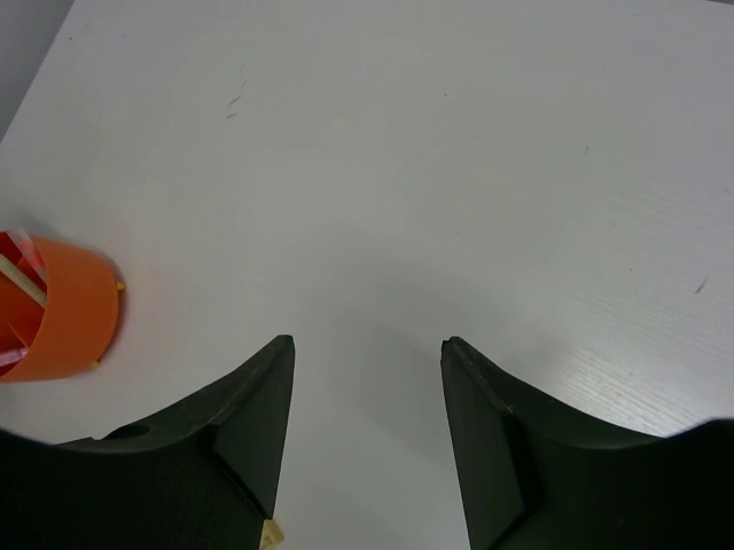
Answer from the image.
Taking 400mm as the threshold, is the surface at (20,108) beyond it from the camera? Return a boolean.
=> True
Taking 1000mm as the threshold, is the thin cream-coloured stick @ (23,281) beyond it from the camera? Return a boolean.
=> False
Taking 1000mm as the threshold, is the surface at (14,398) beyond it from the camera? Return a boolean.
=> False
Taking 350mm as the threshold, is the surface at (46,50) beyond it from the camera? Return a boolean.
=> True
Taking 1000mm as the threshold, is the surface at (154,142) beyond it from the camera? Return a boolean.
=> False
